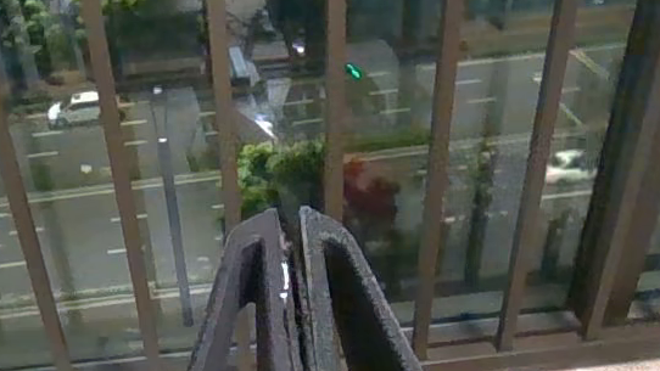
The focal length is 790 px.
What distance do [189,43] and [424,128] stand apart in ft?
1.051

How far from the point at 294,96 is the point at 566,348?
0.592 m

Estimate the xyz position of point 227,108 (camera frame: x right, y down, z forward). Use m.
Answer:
(-0.130, -0.094, 0.992)

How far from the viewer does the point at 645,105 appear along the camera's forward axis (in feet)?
3.475

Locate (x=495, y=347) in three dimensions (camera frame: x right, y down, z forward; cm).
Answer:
(24.7, 25.0, 124.8)

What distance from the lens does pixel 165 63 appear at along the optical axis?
952 mm

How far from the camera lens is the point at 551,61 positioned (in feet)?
3.423

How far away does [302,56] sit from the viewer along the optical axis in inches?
38.56

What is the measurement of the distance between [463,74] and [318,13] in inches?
8.01

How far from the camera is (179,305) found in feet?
3.734

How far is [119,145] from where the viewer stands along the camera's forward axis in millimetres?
993

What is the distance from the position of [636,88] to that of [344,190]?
14.98 inches

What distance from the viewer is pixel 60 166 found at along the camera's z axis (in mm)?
995

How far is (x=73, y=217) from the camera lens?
1035mm

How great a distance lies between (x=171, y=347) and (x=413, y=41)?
559mm

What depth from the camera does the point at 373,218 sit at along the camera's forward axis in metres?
1.112

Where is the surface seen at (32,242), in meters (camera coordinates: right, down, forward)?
(-0.406, 0.076, 1.042)
